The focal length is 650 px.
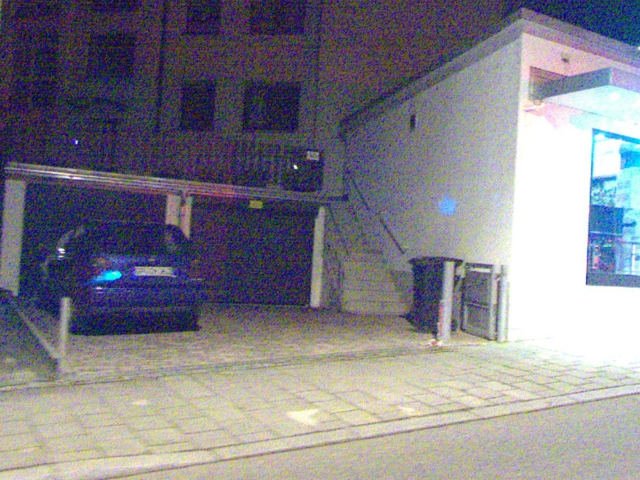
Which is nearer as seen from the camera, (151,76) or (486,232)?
(486,232)

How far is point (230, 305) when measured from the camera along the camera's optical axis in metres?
11.6

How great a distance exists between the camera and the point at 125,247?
9.41 metres

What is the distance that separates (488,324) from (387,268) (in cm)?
412

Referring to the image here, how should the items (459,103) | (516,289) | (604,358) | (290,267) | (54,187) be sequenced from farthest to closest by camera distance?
(290,267) → (54,187) → (459,103) → (516,289) → (604,358)

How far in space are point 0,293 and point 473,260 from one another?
24.1 ft

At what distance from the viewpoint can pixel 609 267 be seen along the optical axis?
9.93 m

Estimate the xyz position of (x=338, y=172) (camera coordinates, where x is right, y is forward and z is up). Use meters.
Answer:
(0.49, 17.30, 1.73)

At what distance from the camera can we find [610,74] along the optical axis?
805cm

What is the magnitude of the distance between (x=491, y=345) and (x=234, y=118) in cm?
1230

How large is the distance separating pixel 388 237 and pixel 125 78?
10.1 meters

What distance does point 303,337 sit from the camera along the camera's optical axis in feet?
26.6

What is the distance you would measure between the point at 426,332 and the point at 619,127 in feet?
14.5

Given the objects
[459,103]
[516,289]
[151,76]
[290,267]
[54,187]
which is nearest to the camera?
[516,289]

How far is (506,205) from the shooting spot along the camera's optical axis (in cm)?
886

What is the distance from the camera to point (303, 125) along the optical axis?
710 inches

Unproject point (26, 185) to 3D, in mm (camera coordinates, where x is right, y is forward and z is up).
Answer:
(-5285, 11674, 941)

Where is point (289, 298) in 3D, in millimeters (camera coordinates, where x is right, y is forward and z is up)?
(-654, 13774, -1181)

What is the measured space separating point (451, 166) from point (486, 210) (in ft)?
4.56

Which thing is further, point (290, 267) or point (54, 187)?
point (290, 267)

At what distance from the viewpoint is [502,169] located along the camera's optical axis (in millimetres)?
9056

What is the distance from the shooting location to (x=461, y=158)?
10260mm

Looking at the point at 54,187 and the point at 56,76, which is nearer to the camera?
the point at 54,187
